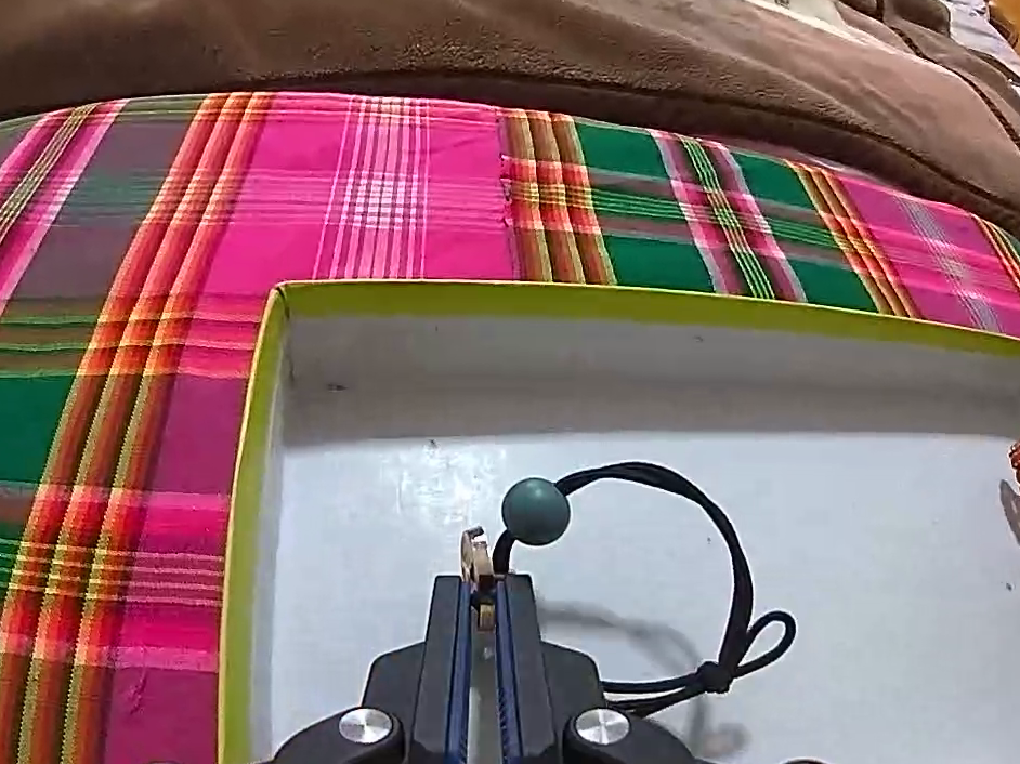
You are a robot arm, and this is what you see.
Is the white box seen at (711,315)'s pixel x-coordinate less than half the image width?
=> no
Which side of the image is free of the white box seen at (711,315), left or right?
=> left
